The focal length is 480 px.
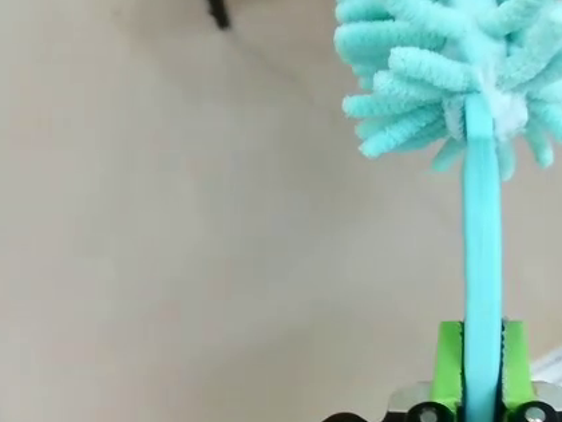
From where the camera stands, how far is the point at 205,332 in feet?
1.250

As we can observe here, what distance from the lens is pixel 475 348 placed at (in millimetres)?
121

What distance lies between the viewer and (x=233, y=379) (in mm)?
380

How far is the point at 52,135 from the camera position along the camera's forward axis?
38.0 centimetres

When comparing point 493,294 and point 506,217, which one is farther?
point 506,217

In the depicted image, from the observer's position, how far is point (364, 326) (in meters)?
0.404

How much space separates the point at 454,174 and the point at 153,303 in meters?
0.296

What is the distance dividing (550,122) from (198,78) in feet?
1.065

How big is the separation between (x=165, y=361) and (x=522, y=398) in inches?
12.52

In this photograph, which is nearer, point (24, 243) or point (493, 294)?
point (493, 294)

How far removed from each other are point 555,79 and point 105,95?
35.9 centimetres

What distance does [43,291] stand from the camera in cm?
36.2

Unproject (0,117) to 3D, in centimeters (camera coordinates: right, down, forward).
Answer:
(-24.7, -8.6, 37.4)

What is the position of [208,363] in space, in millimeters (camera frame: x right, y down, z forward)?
(-60, 124, 378)

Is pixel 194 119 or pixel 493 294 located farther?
pixel 194 119

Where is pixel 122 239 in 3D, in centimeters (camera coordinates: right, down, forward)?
(-13.0, 2.2, 38.0)

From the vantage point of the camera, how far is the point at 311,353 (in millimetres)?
394

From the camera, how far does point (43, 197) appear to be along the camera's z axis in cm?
37.2

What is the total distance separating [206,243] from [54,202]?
0.134 metres

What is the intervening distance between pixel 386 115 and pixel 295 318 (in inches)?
10.73

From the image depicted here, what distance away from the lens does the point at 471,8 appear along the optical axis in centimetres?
12.5
